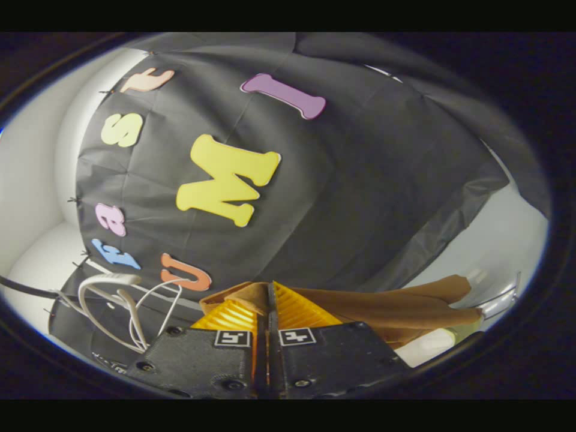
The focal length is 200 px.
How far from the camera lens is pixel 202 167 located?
60.7cm

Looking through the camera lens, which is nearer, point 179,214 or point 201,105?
point 201,105

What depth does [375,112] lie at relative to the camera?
0.549 m

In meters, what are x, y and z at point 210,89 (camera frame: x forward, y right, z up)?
(0.449, -0.225, 0.467)

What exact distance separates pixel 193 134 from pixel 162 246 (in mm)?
674

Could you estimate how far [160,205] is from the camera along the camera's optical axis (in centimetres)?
67.7

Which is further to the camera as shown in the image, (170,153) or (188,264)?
(188,264)

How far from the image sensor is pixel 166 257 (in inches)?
34.76

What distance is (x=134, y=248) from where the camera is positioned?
0.818m

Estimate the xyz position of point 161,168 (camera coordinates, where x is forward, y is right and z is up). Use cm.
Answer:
(58.2, -46.3, 20.7)

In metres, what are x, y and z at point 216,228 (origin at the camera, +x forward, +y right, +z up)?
(0.789, -0.307, -0.064)

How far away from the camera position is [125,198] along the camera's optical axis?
2.047 ft

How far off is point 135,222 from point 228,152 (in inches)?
24.18

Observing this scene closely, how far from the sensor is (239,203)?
0.728m

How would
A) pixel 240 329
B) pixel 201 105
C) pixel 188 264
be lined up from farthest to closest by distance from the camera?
pixel 188 264
pixel 201 105
pixel 240 329

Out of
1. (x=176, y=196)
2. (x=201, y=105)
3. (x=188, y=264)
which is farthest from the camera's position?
(x=188, y=264)

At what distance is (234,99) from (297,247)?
2.495 ft

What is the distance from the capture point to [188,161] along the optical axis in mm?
584

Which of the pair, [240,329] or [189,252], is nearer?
[240,329]

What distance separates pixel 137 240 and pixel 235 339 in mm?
1061

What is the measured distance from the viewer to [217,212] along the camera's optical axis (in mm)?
731

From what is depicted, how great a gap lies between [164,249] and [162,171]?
50.9 cm

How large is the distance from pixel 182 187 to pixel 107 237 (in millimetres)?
724
